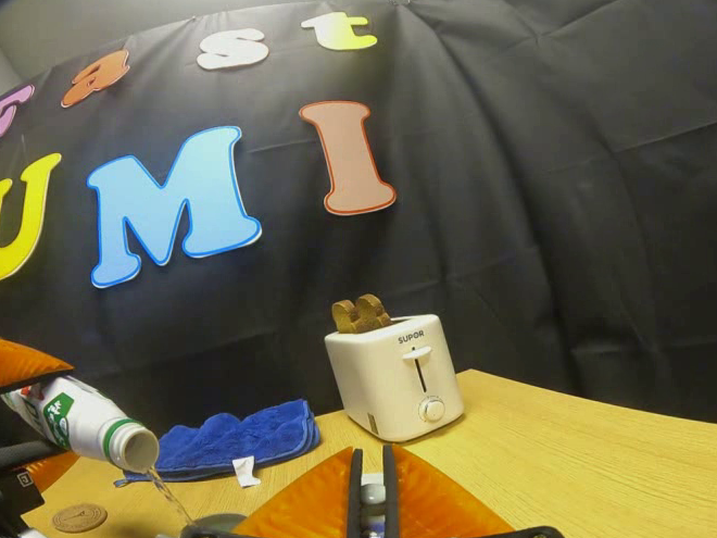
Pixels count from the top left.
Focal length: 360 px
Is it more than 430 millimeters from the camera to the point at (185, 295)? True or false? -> true
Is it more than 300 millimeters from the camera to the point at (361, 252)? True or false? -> true
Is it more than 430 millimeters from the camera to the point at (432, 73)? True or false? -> true
